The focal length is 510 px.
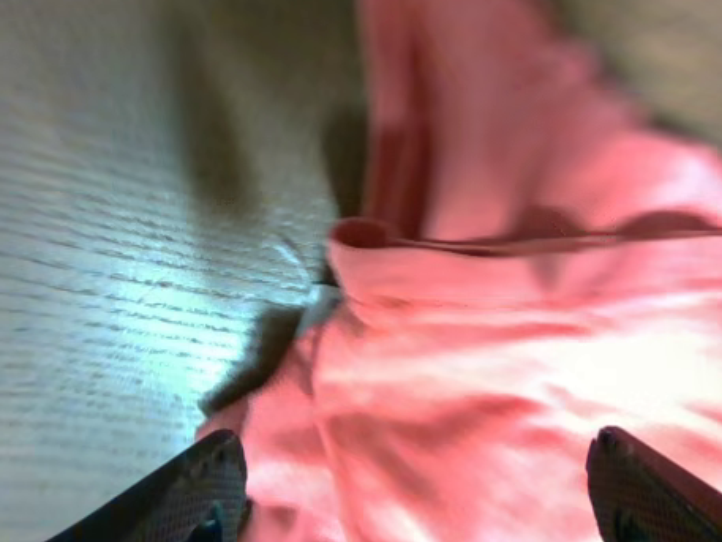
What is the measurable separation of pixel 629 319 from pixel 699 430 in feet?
0.210

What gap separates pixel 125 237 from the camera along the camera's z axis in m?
0.134

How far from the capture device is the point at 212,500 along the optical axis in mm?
84

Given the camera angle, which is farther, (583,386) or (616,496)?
(583,386)

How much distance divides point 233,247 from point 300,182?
0.025 meters

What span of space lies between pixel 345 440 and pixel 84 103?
0.358 feet

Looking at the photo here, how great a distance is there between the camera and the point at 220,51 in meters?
0.124

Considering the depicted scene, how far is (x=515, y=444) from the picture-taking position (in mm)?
161

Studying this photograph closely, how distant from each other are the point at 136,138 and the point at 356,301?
0.067 meters

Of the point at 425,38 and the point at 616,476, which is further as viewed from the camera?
the point at 425,38

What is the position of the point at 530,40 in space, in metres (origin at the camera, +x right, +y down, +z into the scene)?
(0.045, -0.061, 0.132)

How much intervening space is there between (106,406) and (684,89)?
0.622ft

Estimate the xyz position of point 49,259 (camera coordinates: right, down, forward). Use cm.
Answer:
(-7.5, -0.3, 13.4)

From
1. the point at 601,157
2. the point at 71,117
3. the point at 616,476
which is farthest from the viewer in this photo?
the point at 601,157

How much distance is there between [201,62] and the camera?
124mm

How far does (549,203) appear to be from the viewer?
0.484ft

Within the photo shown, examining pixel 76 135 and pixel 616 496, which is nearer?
pixel 616 496

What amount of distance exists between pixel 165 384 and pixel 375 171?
8.3cm

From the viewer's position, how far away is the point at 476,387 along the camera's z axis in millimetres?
154

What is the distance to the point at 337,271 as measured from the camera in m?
0.145

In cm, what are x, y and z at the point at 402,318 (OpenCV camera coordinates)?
(1.2, 1.3, 14.4)

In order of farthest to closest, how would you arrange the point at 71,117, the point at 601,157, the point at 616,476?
the point at 601,157 > the point at 71,117 > the point at 616,476

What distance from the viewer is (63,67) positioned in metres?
0.121
